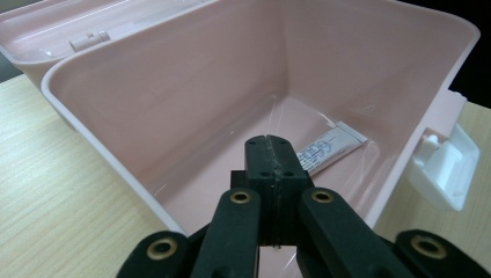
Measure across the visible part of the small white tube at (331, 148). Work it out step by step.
Physical size ~ 2.8 cm
Endpoints: (322, 135), (338, 158)
Size in pixels = sqrt((338 - 322)**2 + (158 - 135)**2) = 28 px
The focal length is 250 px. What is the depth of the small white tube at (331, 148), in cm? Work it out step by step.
Distance from the camera = focal length * physical size / size in pixels = 250 * 2.8 / 28 = 25.0 cm
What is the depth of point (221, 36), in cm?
22.1
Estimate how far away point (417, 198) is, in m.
0.22
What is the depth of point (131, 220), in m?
0.20
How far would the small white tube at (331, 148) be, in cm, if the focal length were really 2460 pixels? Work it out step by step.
Distance from the camera = focal length * physical size / size in pixels = 2460 * 2.8 / 28 = 246.0 cm
